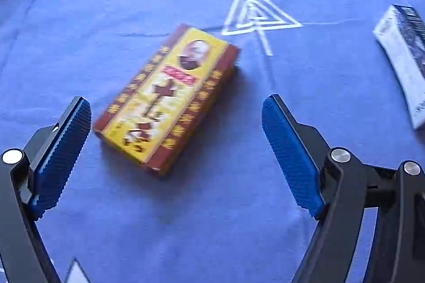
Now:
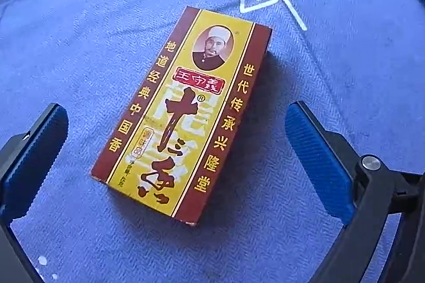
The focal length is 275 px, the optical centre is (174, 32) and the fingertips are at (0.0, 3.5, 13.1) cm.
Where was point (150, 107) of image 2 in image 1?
[142, 87]
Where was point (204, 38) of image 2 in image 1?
[189, 47]
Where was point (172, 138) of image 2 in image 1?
[153, 109]
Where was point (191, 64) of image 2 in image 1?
[176, 63]
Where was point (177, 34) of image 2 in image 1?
[170, 42]
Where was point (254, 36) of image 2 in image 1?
[227, 52]
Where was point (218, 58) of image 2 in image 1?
[196, 63]
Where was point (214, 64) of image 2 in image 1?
[192, 66]
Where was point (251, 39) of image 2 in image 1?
[223, 54]
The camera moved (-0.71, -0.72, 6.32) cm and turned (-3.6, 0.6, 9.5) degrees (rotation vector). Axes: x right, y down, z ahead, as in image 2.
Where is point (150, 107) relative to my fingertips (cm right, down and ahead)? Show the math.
In image 1: (142, 87)
Lens distortion: small
Corrected for the turn = (142, 87) rotated by (3.6, -0.6, -9.5) degrees = (147, 74)
Disparity in y = 74 - 107 = -33 px
Pixels from centre = 74 - 32 = 42 px
Depth = (focal length * move down - pixels from centre * move ahead) / disparity = (275 * (-0.72) - 42 * 6.32) / (-33) = (-198 - 265.44) / (-33) = -463.44 / (-33) = 14.0 cm
Right of the camera = (x - centre x) * depth / focal length = (150 - 174) * 14.0 / 275 = -1.2 cm
Down from the camera = (y - centre y) * depth / focal length = (107 - 32) * 14.0 / 275 = 3.8 cm
From the fingertips = (right, down, depth) - fingertips = (-1.2, 3.8, 14.0) - (0.0, 3.5, 13.1) = (-1.2, 0.3, 0.9) cm
Between the fingers? maybe
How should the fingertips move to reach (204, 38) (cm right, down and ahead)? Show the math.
In image 1: (189, 47)
Lens distortion: small
Corrected for the turn = (189, 47) rotated by (3.6, -0.6, -9.5) degrees = (187, 27)
Disparity in x = 187 - 204 = -17 px
Pixels from centre = 187 - 174 = 13 px
Depth = (focal length * move right - pixels from centre * move ahead) / disparity = (275 * (-0.71) - 13 * 6.32) / (-17) = (-195.25 - 82.16) / (-17) = -277.41 / (-17) = 16.3 cm
Right of the camera = (x - centre x) * depth / focal length = (204 - 174) * 16.3 / 275 = 1.8 cm
Down from the camera = (y - centre y) * depth / focal length = (38 - 32) * 16.3 / 275 = 0.4 cm
From the fingertips = (right, down, depth) - fingertips = (1.8, 0.4, 16.3) - (0.0, 3.5, 13.1) = (1.8, -3.1, 3.2) cm
Between the fingers? no
